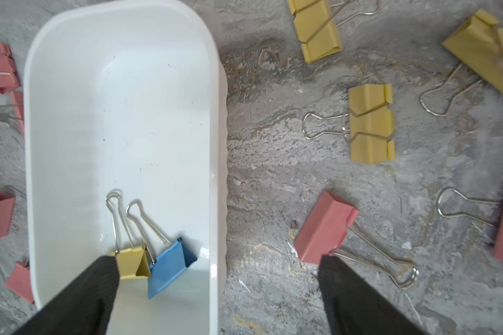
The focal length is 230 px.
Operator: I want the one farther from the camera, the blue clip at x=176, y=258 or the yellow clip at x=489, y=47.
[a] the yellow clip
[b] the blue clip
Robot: b
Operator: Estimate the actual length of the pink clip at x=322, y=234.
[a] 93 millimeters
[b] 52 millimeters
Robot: b
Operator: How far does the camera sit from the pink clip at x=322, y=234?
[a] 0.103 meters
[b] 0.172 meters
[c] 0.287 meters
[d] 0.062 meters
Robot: b
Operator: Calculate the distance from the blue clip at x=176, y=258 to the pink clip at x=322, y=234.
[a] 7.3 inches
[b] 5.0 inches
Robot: b
